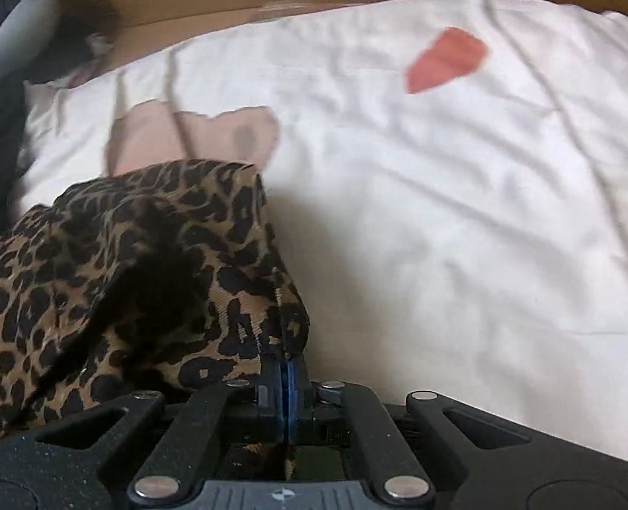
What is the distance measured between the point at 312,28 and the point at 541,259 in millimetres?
283

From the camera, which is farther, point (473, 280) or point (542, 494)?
point (473, 280)

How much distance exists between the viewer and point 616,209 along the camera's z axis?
182 millimetres

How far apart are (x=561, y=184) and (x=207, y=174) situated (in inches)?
7.30

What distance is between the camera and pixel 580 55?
22.4cm

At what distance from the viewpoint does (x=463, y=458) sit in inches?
2.48

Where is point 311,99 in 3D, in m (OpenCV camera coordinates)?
(-0.001, -0.115, 0.299)

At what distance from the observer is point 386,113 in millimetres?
268

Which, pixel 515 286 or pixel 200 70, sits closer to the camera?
pixel 515 286

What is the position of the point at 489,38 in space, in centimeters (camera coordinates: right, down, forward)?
(13.2, -15.9, 26.2)

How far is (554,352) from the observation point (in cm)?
16.8

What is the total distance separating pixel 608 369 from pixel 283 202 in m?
0.208

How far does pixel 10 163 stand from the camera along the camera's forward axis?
1.304ft

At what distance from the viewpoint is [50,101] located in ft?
1.477

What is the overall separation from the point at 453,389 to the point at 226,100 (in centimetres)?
28.1

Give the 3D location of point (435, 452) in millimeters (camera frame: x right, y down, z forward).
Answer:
(23, 37, 71)

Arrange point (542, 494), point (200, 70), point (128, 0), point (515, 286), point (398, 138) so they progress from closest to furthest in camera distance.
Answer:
point (542, 494), point (515, 286), point (398, 138), point (200, 70), point (128, 0)

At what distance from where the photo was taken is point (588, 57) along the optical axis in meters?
0.221

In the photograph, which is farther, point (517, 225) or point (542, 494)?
point (517, 225)

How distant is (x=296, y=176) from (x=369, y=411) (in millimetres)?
206

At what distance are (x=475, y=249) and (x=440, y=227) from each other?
0.076 ft

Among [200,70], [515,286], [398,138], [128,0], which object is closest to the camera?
[515,286]

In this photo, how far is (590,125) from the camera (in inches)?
8.16
